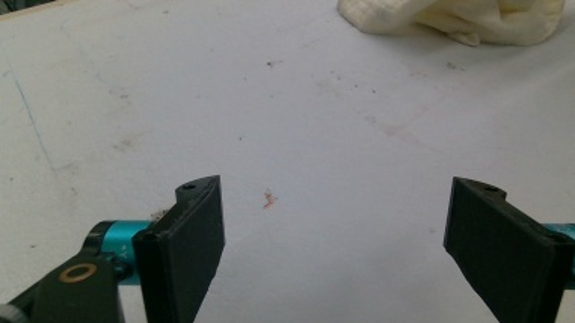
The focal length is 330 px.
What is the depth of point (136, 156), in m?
0.20
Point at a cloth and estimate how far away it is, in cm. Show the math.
Location: (500, 21)
Edge pixels: (350, 22), (557, 22)
Apparent size = 557 - 350 = 207 px
True size ≈ 18.9 cm
Distance from the camera = focal length · true size / apparent size = 330 · 18.9 / 207 = 30.1 cm
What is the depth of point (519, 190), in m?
0.18
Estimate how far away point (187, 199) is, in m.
0.09
